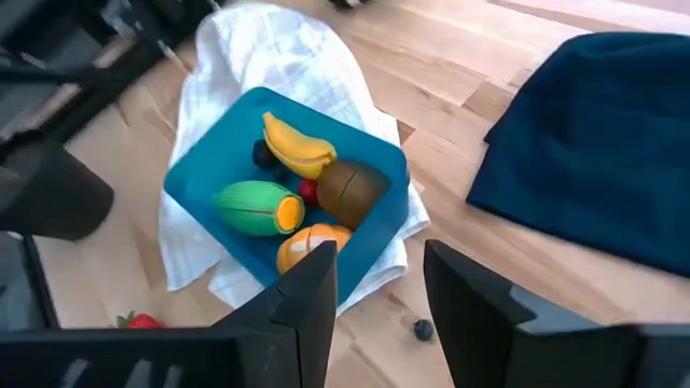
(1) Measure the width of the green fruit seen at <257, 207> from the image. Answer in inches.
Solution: 1.9 inches.
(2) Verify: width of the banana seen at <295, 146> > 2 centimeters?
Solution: Yes.
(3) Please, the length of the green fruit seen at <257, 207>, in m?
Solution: 0.074 meters.
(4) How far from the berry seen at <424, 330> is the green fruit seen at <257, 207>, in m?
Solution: 0.158 meters.
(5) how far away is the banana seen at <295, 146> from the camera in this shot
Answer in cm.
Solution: 31.5 centimeters.
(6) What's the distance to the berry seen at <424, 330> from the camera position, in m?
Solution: 0.253 meters.
